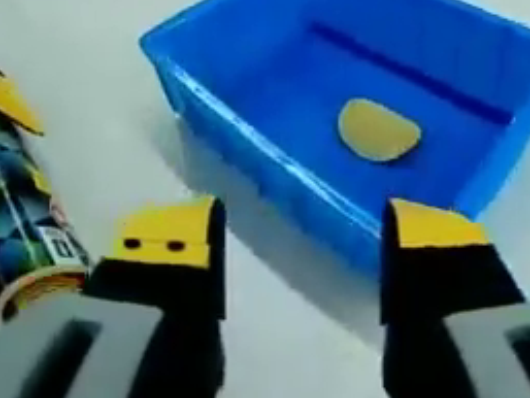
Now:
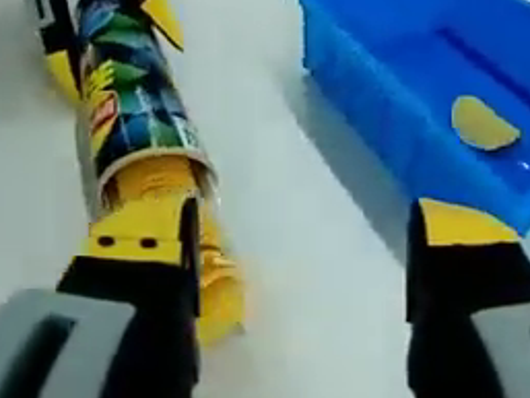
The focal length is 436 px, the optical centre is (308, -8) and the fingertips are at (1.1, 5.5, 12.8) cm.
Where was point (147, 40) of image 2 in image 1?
[3, 137]
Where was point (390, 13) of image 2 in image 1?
[248, 29]
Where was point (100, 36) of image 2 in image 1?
out of view
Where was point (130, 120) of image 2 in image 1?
[1, 245]
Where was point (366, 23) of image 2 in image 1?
[220, 52]
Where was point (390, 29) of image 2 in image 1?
[252, 48]
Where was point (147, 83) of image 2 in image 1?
[10, 192]
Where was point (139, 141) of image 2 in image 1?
[13, 268]
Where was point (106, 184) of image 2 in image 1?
[4, 309]
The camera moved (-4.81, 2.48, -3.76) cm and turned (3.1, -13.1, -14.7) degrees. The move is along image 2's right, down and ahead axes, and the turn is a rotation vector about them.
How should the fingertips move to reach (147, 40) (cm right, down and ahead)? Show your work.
Match in image 1: (3, 137)
Lens distortion: too large to triangulate
Estimated depth ≈ 29.0 cm
Right of the camera ≈ -11.3 cm
Down from the camera ≈ 3.4 cm
Offset = (right, down, depth) - fingertips = (-11.3, 3.4, 29.0) - (1.1, 5.5, 12.8) = (-12.4, -2.1, 16.2) cm
If I closed now, would that point be between the fingertips? no
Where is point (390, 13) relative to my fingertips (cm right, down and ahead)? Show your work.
Match in image 1: (248, 29)
Lens distortion: small
Corrected for the turn = (248, 29) rotated by (-3.1, 13.1, 14.7) degrees = (337, 49)
Disparity in x = 337 - 390 = -53 px
Pixels from centre = 337 - 308 = 29 px
Depth = (focal length · move right - pixels from centre · move ahead) / disparity = (436 · (-4.81) - 29 · (-3.76)) / (-53) = (-2097.16 - (-109.04)) / (-53) = -1988.12 / (-53) = 37.5 cm
Right of the camera = (x - centre x) · depth / focal length = (390 - 308) · 37.5 / 436 = 7.1 cm
Down from the camera = (y - centre y) · depth / focal length = (13 - (-8)) · 37.5 / 436 = 1.8 cm
Offset = (right, down, depth) - fingertips = (7.1, 1.8, 37.5) - (1.1, 5.5, 12.8) = (6.0, -3.7, 24.7) cm
If I closed now, would that point be between the fingertips? no
